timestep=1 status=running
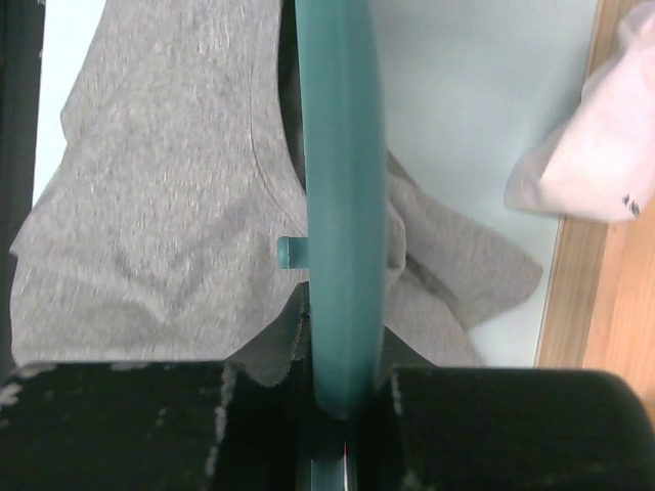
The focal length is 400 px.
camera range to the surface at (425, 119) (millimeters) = 312
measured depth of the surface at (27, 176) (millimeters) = 283
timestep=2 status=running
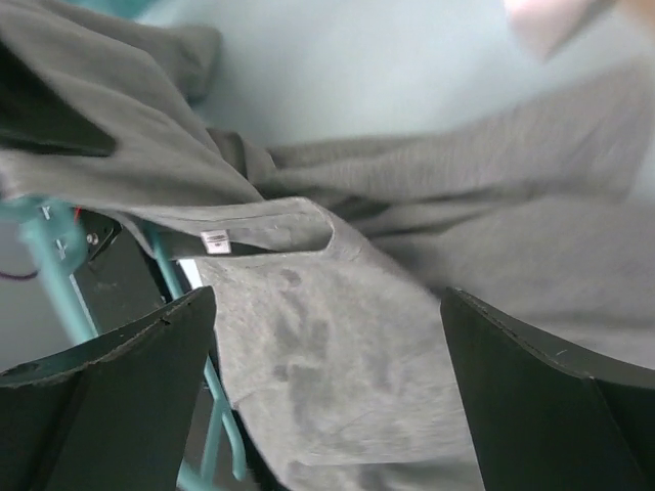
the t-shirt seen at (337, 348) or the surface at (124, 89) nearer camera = surface at (124, 89)
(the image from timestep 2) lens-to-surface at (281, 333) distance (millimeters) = 312
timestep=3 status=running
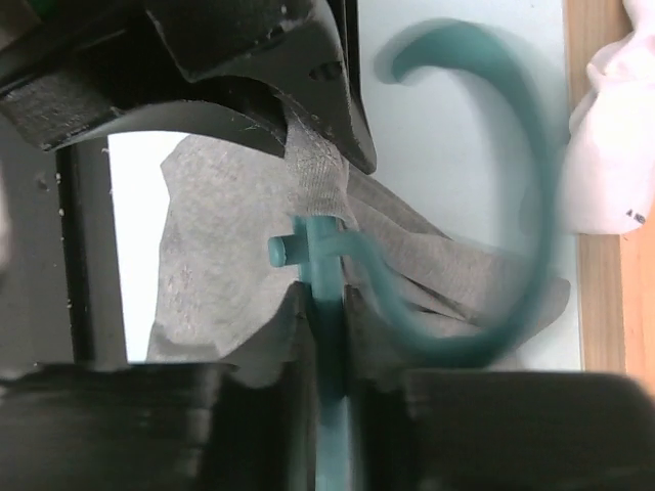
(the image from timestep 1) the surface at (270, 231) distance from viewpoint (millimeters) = 257
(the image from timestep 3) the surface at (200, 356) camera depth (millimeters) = 300
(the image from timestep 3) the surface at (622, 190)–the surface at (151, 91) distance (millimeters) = 348
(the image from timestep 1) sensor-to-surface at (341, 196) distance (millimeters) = 64
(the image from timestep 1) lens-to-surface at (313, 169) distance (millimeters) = 65
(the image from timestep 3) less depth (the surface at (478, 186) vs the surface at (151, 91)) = surface at (151, 91)
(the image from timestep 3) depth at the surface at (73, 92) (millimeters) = 62
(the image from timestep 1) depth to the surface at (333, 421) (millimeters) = 72
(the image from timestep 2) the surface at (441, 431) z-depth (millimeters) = 265
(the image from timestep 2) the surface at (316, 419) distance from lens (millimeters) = 289
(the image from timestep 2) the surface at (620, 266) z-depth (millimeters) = 228
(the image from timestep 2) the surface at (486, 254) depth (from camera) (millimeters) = 257
